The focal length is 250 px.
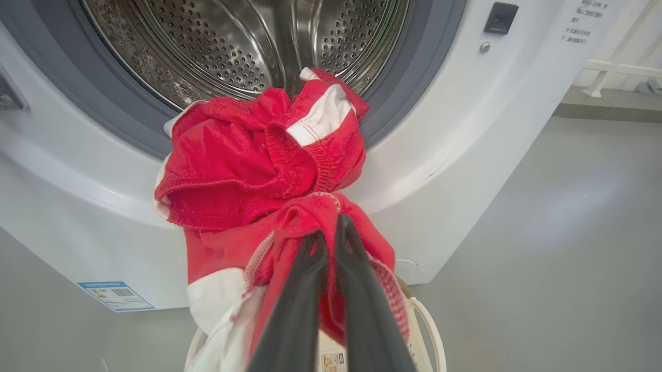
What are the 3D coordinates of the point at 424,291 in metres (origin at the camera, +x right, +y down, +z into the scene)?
(0.180, 0.215, 0.478)

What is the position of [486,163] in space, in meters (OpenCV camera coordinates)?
(0.169, -0.018, 0.268)

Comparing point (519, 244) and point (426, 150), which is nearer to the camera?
point (426, 150)

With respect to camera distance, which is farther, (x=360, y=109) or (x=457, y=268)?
(x=457, y=268)

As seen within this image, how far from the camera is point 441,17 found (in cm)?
17.8

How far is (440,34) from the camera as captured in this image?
186 millimetres

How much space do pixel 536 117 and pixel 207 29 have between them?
519 millimetres

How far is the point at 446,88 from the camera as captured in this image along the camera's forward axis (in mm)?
221

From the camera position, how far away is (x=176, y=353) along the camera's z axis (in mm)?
380

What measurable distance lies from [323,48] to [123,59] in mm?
358

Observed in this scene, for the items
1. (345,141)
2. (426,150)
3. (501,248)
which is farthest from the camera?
(501,248)

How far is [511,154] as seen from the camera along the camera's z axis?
26.3cm

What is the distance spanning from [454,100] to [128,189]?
33.6 centimetres

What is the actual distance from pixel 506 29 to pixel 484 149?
4.31 inches

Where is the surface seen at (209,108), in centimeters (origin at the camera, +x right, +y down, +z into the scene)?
(-10.2, -6.0, 20.9)

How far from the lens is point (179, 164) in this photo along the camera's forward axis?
7.27 inches

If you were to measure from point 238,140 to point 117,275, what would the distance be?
0.321 m

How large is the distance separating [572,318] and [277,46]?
30.96 inches

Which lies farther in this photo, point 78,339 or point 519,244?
point 519,244

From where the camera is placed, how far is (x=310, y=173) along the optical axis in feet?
0.613

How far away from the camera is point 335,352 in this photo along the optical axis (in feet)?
1.287

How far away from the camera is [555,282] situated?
19.89 inches

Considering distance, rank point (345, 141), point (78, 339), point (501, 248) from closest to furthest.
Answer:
point (345, 141), point (78, 339), point (501, 248)
